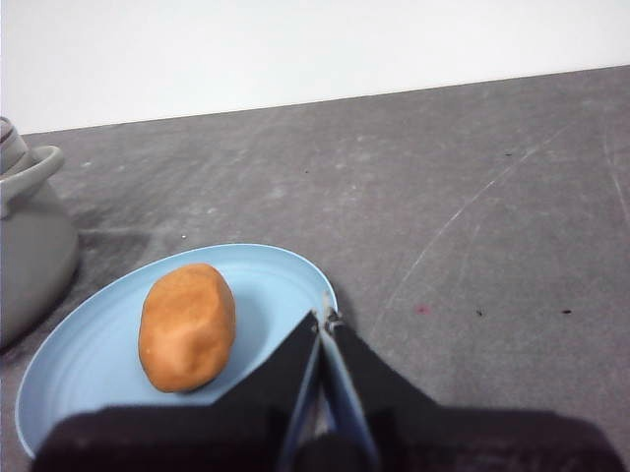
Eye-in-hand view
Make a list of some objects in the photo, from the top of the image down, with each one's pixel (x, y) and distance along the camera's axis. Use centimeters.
1. gray pot: [38, 242], 33.4 cm
2. orange potato: [187, 331], 24.5 cm
3. light blue plate: [90, 362], 30.3 cm

